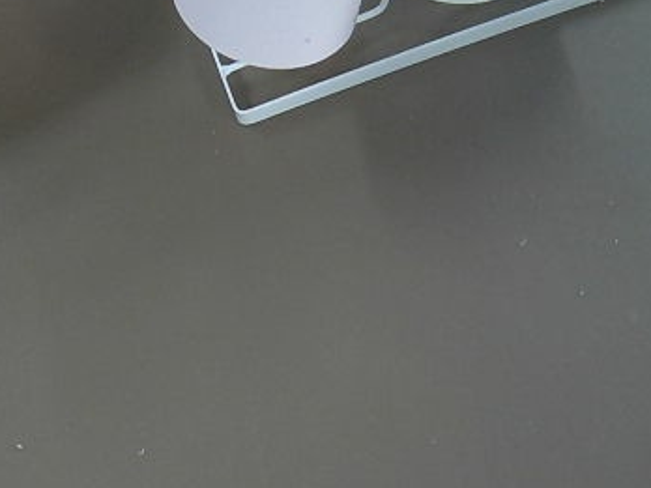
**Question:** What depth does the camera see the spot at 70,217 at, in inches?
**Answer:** About 16 inches

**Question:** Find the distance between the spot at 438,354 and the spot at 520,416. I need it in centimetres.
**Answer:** About 4 centimetres

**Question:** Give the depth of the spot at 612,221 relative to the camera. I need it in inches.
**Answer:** About 16 inches

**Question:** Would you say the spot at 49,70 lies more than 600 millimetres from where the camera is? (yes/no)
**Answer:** No

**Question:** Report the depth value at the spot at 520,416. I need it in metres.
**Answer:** About 0.39 metres

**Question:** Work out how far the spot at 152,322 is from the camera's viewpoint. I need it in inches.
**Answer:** About 16 inches

